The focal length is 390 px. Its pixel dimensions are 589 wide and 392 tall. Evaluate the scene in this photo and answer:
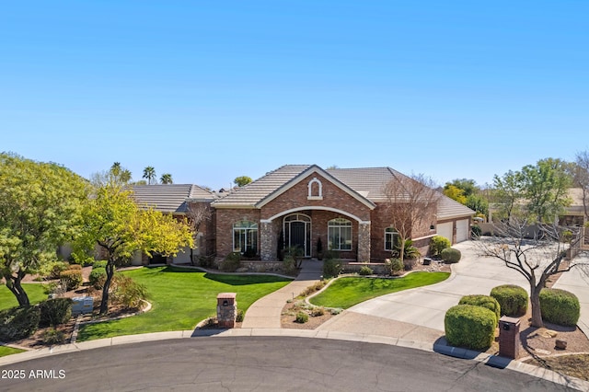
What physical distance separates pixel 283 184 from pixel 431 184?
37.7 ft

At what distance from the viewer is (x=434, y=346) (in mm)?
12703

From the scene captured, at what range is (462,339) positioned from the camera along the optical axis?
12.4 meters

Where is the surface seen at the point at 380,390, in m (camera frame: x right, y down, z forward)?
(2.22, 5.02, 10.05)

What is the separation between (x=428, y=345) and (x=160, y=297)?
1302cm

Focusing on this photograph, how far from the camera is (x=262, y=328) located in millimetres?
14648

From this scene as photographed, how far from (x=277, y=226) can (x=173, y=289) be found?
29.4ft

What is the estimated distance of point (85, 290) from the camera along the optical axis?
70.1 ft

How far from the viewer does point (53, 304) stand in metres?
15.6

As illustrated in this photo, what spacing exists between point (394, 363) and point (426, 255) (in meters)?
20.3

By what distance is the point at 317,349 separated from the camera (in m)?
12.7

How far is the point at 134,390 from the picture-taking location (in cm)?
1023

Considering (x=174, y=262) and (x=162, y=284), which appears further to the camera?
(x=174, y=262)

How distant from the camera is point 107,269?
17.0m

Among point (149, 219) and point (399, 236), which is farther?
point (399, 236)

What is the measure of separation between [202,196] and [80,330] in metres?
17.2

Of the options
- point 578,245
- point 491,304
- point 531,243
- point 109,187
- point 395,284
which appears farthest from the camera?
point 531,243

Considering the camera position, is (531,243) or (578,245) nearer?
(578,245)

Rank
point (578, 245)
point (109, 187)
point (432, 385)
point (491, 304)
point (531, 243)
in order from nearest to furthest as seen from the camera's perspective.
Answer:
point (432, 385)
point (491, 304)
point (109, 187)
point (578, 245)
point (531, 243)

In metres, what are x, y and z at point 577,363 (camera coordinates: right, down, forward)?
(8.24, 4.87, 11.34)

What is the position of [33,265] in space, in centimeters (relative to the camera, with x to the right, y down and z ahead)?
(-946, 252, 1412)

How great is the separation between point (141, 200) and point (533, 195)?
131ft

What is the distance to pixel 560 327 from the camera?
46.9ft
